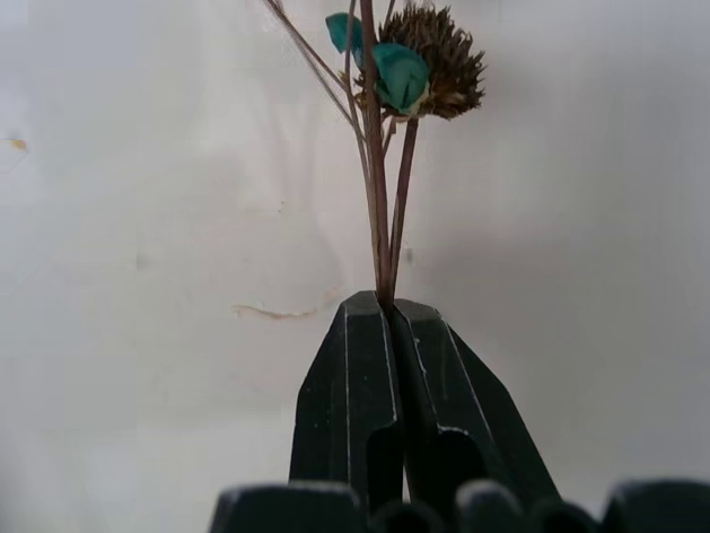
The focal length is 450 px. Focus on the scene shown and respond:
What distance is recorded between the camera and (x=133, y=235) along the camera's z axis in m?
0.155

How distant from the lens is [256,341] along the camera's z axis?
0.146 meters

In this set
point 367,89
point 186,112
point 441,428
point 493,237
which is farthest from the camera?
point 186,112

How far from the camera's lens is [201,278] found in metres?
0.151

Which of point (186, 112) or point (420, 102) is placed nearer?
point (420, 102)

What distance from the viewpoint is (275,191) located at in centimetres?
15.2

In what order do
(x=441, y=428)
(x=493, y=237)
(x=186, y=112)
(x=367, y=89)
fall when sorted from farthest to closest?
(x=186, y=112) > (x=493, y=237) > (x=367, y=89) > (x=441, y=428)

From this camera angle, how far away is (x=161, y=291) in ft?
0.497

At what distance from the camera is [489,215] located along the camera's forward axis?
0.129m

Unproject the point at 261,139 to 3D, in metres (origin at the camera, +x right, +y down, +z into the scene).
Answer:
(-0.032, -0.044, 0.154)

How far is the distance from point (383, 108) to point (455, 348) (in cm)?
5.9

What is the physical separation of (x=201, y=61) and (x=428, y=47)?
94 mm

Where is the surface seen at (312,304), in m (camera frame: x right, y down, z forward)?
(-0.014, 0.012, 0.146)

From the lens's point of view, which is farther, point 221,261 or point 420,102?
point 221,261

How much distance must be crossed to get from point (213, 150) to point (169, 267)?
4.3cm

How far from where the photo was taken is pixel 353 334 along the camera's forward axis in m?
0.076

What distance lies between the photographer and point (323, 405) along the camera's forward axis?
6.4 centimetres

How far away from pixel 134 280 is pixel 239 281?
3.8 cm

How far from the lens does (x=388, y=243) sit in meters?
0.101

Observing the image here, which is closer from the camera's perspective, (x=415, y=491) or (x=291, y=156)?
(x=415, y=491)

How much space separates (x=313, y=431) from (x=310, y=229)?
0.095 m

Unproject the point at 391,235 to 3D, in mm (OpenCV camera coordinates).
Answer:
(9, -7, 107)

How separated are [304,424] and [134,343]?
0.362 feet
